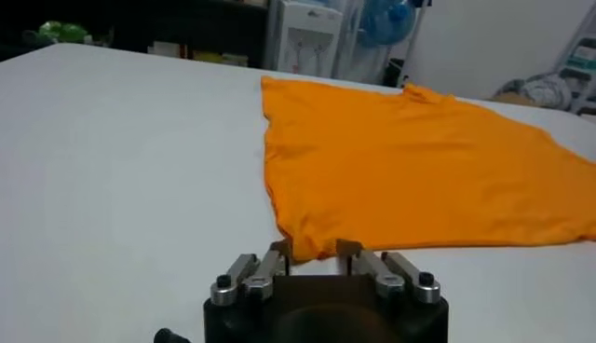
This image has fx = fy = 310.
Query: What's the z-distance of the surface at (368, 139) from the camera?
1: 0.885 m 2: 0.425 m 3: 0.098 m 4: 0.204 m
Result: 2
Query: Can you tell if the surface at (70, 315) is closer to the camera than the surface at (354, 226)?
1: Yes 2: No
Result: 1
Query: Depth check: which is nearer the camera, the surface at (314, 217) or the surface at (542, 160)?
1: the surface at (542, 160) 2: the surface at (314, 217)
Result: 2
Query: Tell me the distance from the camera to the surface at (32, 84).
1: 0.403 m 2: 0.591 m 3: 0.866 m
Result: 1
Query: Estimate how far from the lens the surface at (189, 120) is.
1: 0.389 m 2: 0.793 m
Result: 1
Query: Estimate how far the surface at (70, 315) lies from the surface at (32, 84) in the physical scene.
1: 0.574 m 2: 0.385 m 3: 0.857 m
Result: 2
